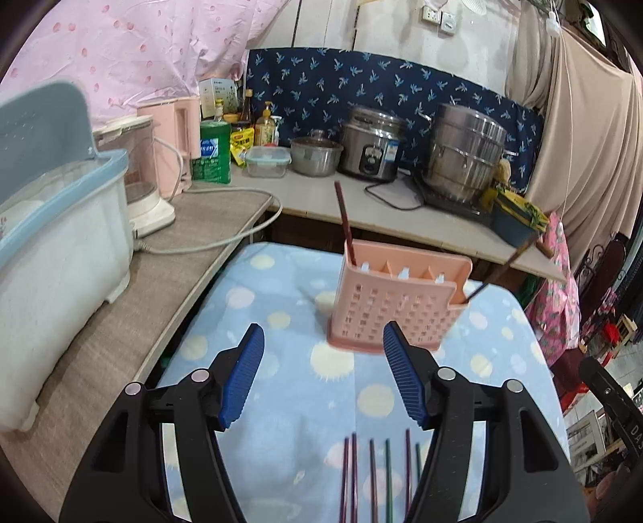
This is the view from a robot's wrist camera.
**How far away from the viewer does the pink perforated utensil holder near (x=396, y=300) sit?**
28.0 cm

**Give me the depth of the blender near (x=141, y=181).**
42.2 cm

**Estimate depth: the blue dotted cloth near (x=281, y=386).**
28.4 cm

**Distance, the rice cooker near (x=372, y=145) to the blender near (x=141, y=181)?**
69.8 cm

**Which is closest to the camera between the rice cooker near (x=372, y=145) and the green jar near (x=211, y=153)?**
the green jar

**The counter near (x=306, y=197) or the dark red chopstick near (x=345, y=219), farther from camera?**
the counter

